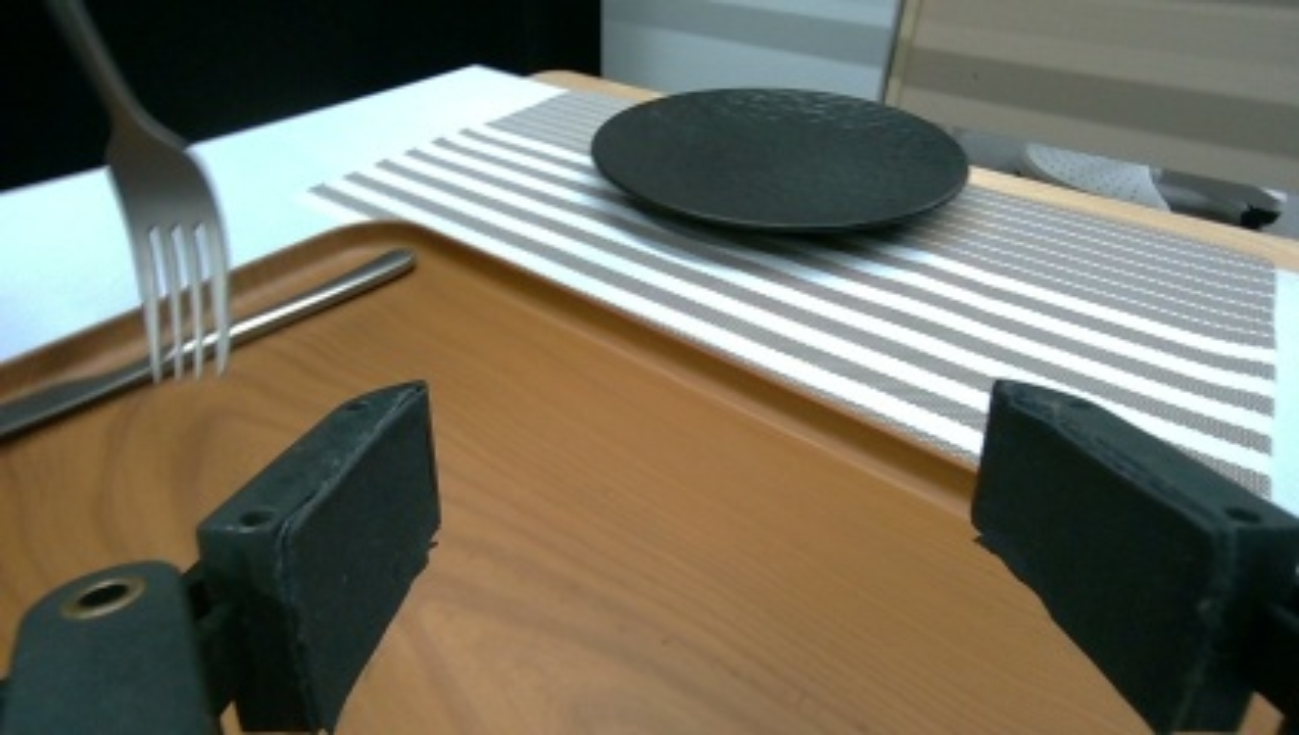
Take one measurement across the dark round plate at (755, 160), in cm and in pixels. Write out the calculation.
Real size ~ 20.0 cm
Edge pixels: (595, 160), (966, 160)
Size in the image = 966 - 595 = 371 px
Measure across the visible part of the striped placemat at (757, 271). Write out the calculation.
Real size ~ 45.4 cm
Edge pixels: (354, 172), (1273, 398)
Size in the image = sqrt((1273 - 354)**2 + (398 - 172)**2) = 946 px
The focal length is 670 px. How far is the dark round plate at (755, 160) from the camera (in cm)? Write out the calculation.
Distance = focal length * real size / size in the image = 670 * 20.0 / 371 = 36.1 cm
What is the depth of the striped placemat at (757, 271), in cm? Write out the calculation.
Distance = focal length * real size / size in the image = 670 * 45.4 / 946 = 32.2 cm
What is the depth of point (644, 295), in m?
0.29
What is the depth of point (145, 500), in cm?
19.9
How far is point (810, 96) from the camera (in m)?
0.45
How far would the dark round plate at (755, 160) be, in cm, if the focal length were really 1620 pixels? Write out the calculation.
Distance = focal length * real size / size in the image = 1620 * 20.0 / 371 = 87.3 cm
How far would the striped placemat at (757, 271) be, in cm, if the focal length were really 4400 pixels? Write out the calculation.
Distance = focal length * real size / size in the image = 4400 * 45.4 / 946 = 211.2 cm
